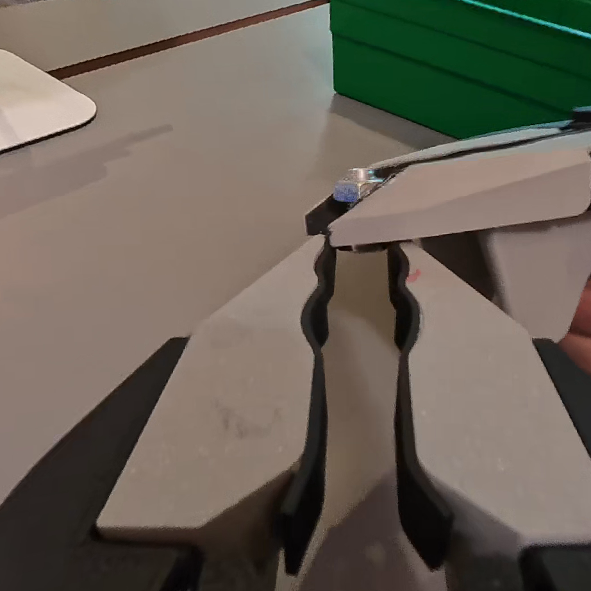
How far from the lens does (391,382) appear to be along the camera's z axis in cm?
23.5

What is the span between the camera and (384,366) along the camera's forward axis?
242mm

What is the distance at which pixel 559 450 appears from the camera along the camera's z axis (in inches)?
2.73

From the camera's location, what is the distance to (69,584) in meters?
0.06

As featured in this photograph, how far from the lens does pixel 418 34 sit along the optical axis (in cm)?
36.8

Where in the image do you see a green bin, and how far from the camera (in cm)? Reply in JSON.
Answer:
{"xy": [481, 45], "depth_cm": 34.1}

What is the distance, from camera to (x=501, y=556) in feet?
0.20
